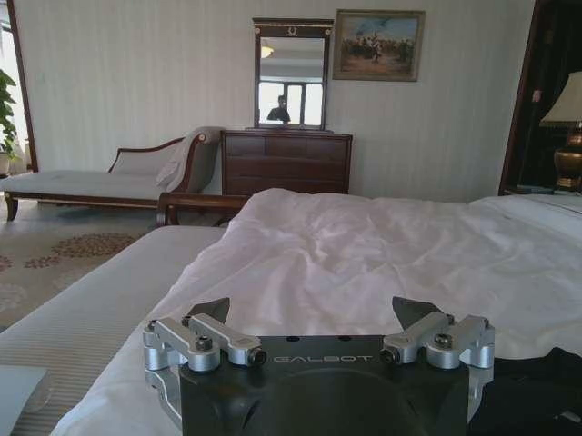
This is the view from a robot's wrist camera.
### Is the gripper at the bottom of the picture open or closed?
The gripper is open, with its two fingers spread well apart.

### Taking depth into account, what's the distance between the spot at pixel (83, 21) and the spot at pixel (378, 102)? Use metres.
2.93

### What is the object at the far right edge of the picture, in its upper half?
A table lamp.

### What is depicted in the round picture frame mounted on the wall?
The frame is rectangular, not round.

### I'm wondering how far the point near (546, 391) is from the spot at pixel (253, 227). Use metres.
0.78

### Now find how far the spot at pixel (207, 29) is from the spot at pixel (136, 290). Use metres.
3.05

